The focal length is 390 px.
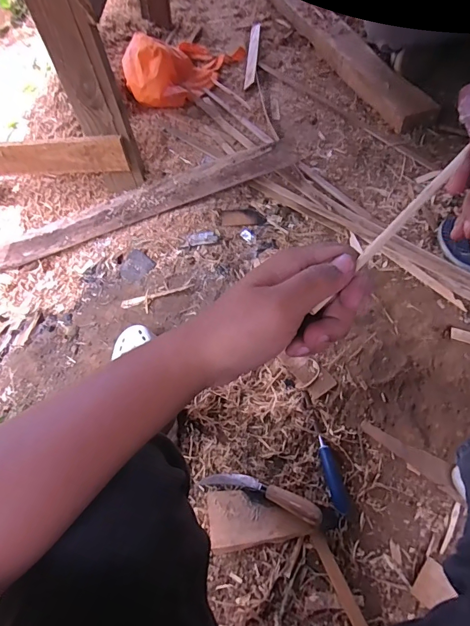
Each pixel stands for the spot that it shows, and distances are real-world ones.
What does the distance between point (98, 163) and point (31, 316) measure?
0.47 metres

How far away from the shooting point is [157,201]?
1122 millimetres

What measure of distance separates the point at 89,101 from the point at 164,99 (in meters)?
0.41

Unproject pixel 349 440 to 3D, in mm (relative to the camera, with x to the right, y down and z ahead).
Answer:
(207, 232, 713)

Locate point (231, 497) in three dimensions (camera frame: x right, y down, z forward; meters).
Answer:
(-0.005, 0.306, 0.653)

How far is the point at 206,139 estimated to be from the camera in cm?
127.0

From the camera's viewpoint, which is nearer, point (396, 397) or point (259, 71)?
point (396, 397)

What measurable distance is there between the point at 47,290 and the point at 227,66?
1130 millimetres

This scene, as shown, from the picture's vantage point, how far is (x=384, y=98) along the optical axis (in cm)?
128.6

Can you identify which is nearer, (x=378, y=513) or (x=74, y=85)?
(x=378, y=513)

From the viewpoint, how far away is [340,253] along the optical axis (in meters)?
0.26

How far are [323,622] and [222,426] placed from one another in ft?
1.07

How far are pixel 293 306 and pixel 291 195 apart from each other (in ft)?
2.96

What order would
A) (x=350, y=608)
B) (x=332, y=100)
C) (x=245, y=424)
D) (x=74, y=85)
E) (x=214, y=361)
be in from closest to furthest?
(x=214, y=361), (x=350, y=608), (x=245, y=424), (x=74, y=85), (x=332, y=100)

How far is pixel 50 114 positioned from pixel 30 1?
0.43 meters

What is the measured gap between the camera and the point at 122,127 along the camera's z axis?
3.430 feet

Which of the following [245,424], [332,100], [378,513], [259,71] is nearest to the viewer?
[378,513]

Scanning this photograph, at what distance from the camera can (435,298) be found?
87.0 centimetres

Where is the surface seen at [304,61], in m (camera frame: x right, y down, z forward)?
(0.276, -0.996, 1.554)

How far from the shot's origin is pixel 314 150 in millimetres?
1207

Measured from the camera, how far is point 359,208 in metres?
1.04

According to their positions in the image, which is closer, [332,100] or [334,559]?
[334,559]

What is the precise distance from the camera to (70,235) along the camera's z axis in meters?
1.18
